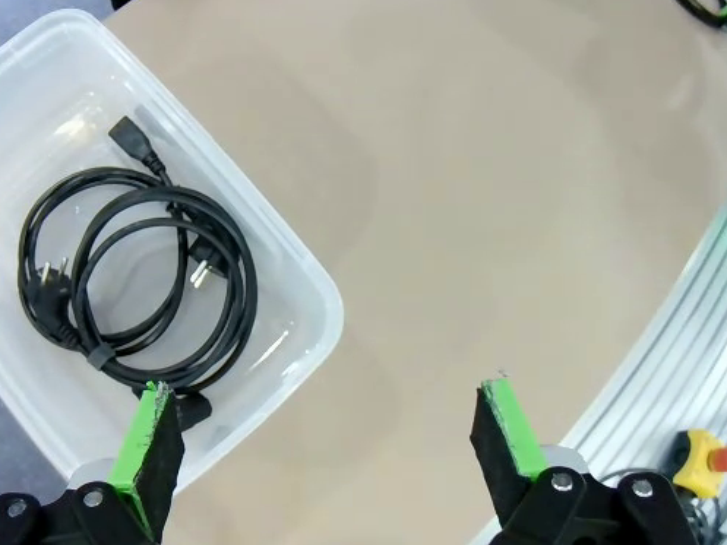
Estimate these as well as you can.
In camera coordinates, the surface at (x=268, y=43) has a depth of 466mm.
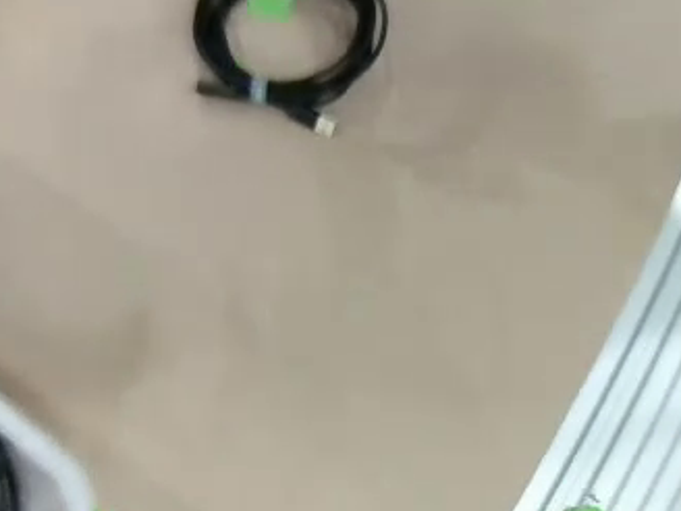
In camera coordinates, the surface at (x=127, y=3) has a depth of 538mm.
